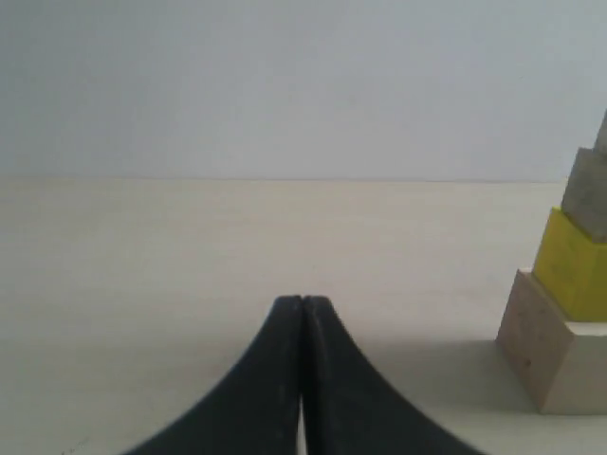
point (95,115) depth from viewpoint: 0.627 m
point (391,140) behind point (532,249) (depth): 0.128 m
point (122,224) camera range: 0.556 m
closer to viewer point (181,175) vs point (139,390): Point (139,390)
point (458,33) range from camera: 0.619 m
